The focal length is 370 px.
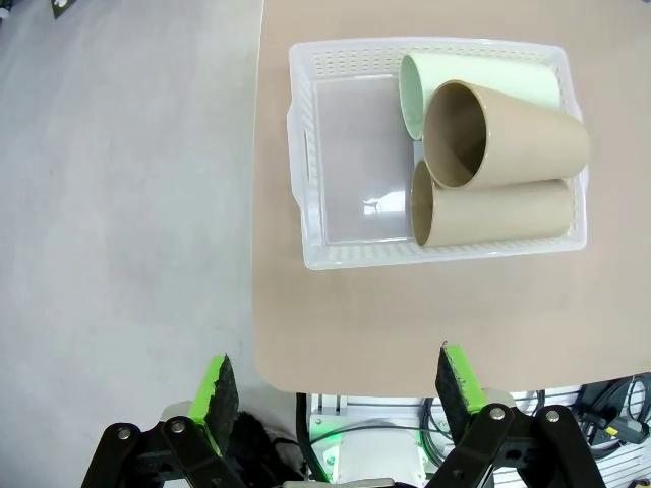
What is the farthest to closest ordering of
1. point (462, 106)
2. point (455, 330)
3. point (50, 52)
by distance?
point (50, 52) → point (455, 330) → point (462, 106)

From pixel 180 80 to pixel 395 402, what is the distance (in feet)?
3.934

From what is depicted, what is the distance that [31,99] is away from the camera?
1.148 meters

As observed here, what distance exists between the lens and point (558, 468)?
7.4 cm

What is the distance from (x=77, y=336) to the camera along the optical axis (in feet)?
4.187

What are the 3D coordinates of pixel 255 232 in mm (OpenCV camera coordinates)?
(-69, -22, 409)

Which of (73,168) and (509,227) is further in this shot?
(73,168)

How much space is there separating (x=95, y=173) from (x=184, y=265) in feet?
1.664

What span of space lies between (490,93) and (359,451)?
0.515 metres

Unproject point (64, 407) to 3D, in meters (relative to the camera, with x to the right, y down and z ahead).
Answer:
(-1.180, 0.724, 1.327)

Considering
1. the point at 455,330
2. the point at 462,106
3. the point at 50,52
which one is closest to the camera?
the point at 462,106

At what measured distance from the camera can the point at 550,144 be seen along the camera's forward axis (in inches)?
9.06

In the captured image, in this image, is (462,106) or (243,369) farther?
(243,369)

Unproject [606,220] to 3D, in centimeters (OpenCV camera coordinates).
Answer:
(41.1, -4.5, 41.0)

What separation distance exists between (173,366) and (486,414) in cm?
138.7

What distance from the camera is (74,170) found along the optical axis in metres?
1.191

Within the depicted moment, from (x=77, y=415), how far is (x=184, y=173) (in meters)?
1.219

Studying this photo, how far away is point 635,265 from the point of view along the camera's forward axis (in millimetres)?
420

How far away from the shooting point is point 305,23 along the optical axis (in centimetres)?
37.5

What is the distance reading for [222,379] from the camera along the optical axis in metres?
0.127

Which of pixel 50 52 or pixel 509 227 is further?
pixel 50 52

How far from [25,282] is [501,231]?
1723 millimetres

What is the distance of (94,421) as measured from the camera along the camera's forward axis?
1331 millimetres
